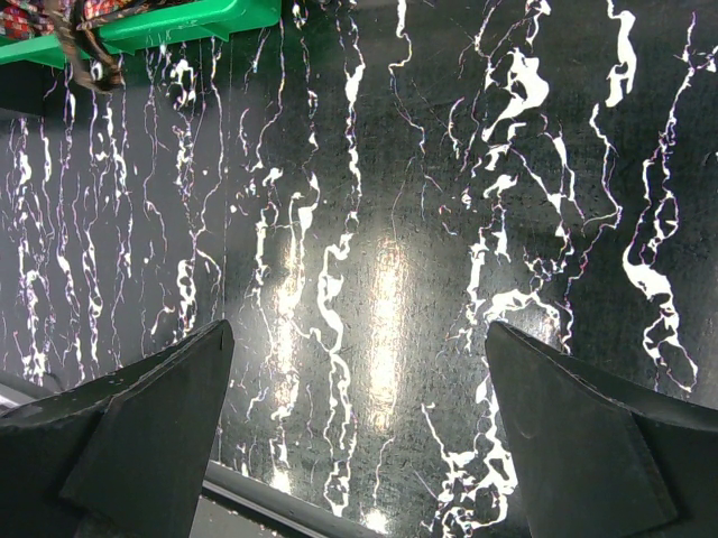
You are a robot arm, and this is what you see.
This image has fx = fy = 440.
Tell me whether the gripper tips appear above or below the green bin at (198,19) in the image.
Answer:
Below.
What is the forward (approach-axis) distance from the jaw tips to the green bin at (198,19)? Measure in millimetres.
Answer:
Approximately 268 mm.
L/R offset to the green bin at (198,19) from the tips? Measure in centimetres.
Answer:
Left: 11.9 cm.
